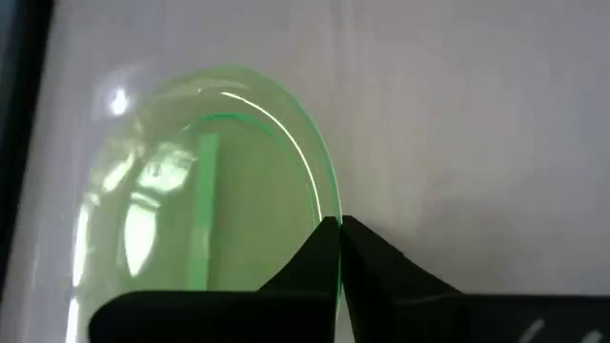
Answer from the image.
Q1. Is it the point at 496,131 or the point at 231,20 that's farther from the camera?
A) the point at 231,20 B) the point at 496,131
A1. A)

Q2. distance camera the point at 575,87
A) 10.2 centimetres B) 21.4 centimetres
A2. A)

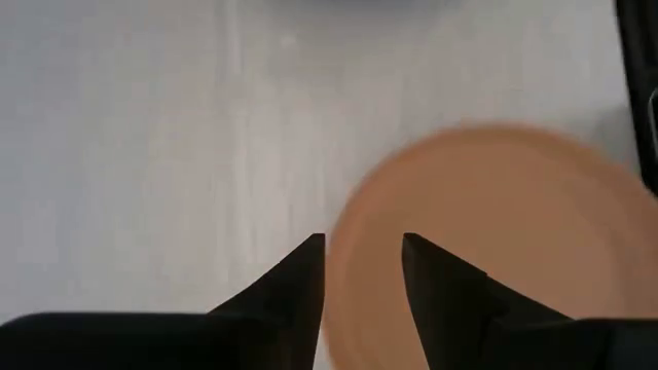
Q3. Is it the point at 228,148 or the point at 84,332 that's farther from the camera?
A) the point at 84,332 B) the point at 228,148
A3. B)

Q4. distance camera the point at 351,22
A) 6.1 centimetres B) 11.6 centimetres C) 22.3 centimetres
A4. C)

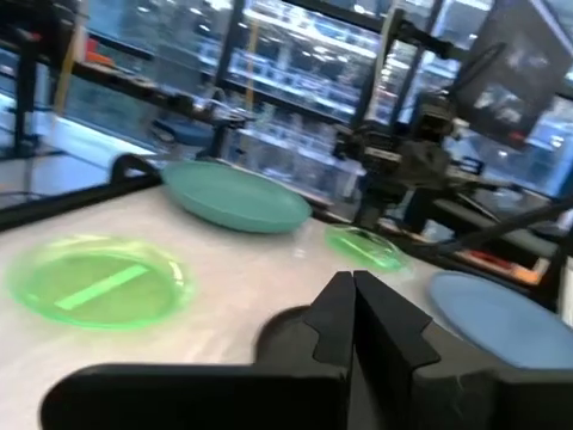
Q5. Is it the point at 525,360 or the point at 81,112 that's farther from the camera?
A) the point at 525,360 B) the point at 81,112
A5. B)

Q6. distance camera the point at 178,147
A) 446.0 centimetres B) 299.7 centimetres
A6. B)

